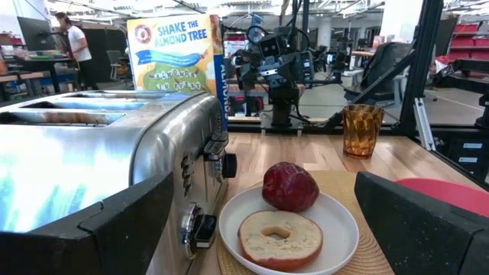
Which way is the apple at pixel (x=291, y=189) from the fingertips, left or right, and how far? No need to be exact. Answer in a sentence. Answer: The left/right gap between the gripper fingers and the apple at pixel (x=291, y=189) measures 0.05 m right.
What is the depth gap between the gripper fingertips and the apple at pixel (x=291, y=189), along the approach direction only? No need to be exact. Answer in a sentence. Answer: Measured along the approach axis, the fingertips are short of the apple at pixel (x=291, y=189) by 0.21 m.
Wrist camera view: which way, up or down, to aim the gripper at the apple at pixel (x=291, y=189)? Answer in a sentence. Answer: In the wrist camera image, pointing straight at the apple at pixel (x=291, y=189) requires the gripper to move down.
